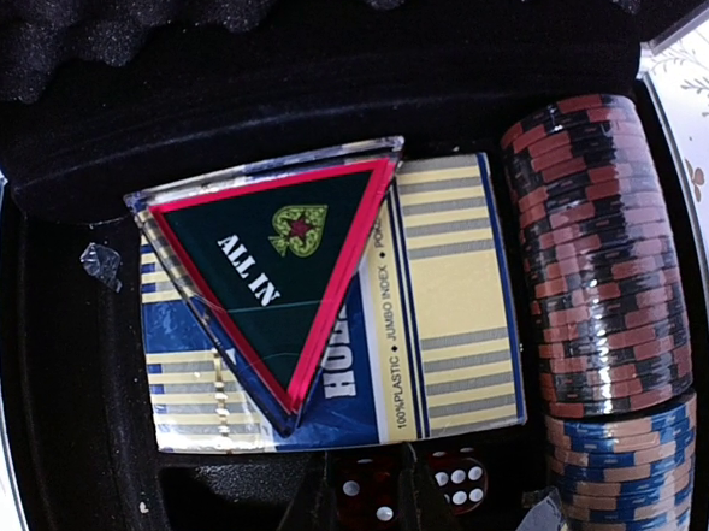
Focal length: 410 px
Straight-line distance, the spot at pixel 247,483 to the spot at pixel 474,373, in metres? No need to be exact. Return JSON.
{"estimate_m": 0.07}
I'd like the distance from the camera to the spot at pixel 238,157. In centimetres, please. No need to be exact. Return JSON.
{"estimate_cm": 9}
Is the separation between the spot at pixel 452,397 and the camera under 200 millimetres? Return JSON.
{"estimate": true}
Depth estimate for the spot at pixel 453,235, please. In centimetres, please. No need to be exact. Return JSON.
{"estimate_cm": 9}
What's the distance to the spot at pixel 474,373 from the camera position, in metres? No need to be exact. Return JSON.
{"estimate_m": 0.09}
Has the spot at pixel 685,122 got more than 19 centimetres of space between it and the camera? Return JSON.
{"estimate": false}
